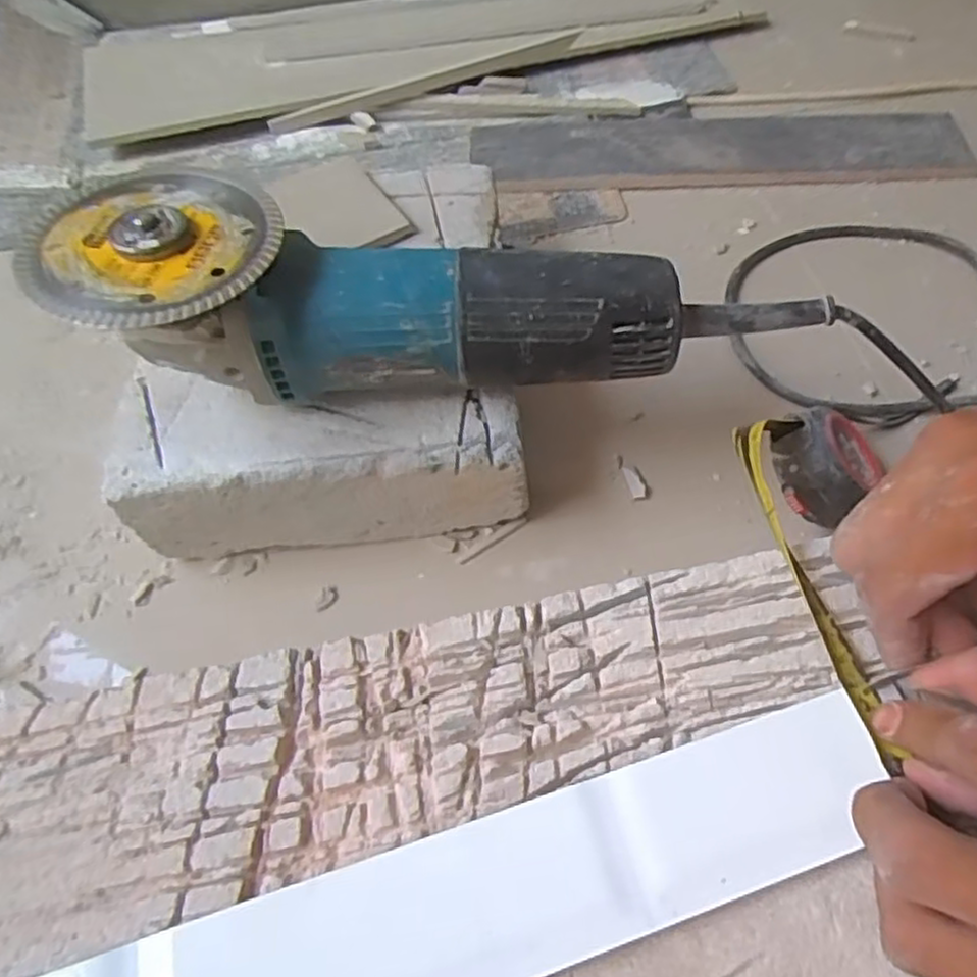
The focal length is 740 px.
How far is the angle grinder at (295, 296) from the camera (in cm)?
33.1
